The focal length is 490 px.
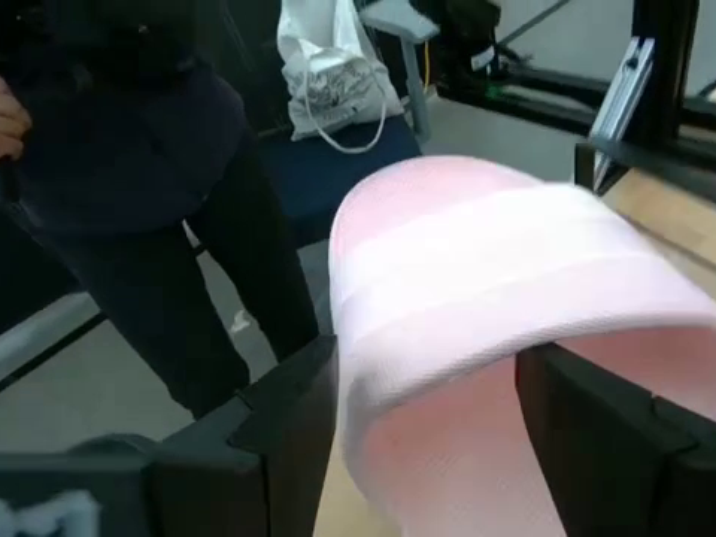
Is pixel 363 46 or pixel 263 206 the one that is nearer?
pixel 263 206

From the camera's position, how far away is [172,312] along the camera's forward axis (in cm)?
78.1

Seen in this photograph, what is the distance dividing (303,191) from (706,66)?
2.701 feet

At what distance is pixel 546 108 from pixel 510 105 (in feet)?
0.16

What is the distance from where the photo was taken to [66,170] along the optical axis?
0.58 meters

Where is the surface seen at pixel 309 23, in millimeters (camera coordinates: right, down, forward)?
(-113, -579, 1143)

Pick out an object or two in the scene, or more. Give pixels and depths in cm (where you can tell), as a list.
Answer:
- person (79, 164): 57.9 cm
- pink slide (527, 299)

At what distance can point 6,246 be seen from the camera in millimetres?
1981

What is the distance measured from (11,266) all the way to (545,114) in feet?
7.25

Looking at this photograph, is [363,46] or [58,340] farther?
[58,340]

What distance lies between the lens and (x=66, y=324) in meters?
2.15

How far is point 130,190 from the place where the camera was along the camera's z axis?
624 millimetres

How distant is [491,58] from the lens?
58.6 cm

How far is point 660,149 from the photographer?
16.97 inches

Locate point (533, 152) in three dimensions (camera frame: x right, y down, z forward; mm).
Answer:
(625, -411, 1686)

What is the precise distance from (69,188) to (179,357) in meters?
0.34

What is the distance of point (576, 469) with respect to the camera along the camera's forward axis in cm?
7.7

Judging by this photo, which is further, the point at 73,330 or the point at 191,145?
the point at 73,330
